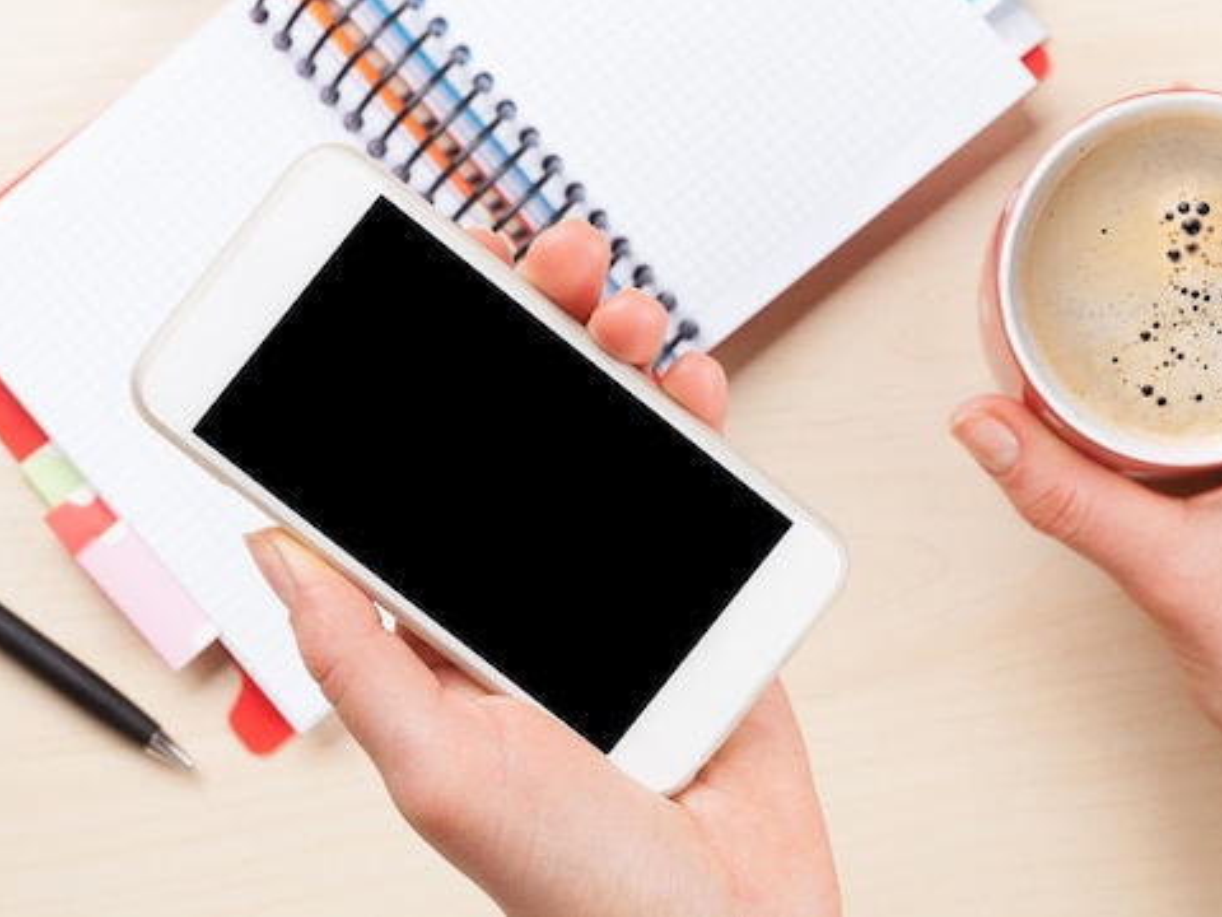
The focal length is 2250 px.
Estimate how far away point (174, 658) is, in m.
0.53
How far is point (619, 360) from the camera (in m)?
0.47
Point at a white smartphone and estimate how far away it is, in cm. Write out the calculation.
Pixel: (490, 469)
Edges: (215, 261), (770, 678)
Span in the image = √((770 − 215)² + (678 − 261)²) = 694 px
True span ≈ 14.3 cm
Distance = focal length × true span ÷ span in the image = 2250 × 14.3 ÷ 694 = 46.4 cm
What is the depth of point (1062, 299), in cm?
47.0
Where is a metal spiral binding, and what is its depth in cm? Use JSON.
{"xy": [434, 103], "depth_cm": 53.1}
